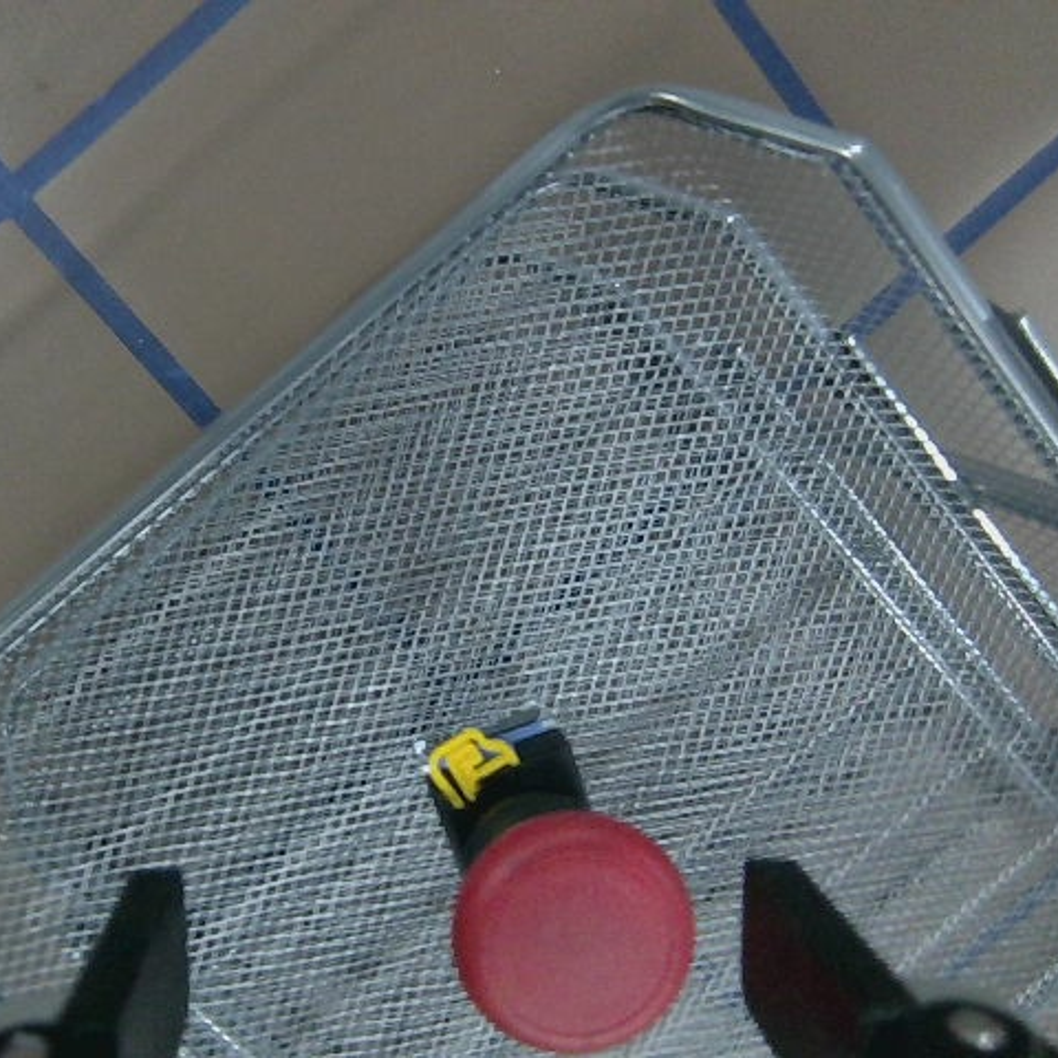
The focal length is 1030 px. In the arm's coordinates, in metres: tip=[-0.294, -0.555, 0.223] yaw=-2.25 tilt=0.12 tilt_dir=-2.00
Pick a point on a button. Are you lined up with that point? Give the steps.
Button: pixel (565, 918)
Where the gripper would land: (353, 646)
Offset right in the picture ≈ 0.020 m
Offset up in the picture ≈ -0.009 m
Picture right, in the arm's axes = (cos(yaw), sin(yaw)) = (cos(-2.25), sin(-2.25)) = (-0.628, -0.778)
Picture up, in the arm's axes = (-sin(yaw), cos(yaw)) = (0.778, -0.628)
Move = offset right · picture right + offset up · picture up = 0.020 · (-0.628, -0.778) + (-0.009) · (0.778, -0.628) = (-0.020, -0.010) m
Target = tip + move = (-0.294, -0.555) + (-0.020, -0.010) = (-0.314, -0.565) m
Length of the move = √((-0.020)² + (-0.010)²) = 0.022 m
Lined up (within 0.02 m)? 0.022 ≥ 0.02, so no
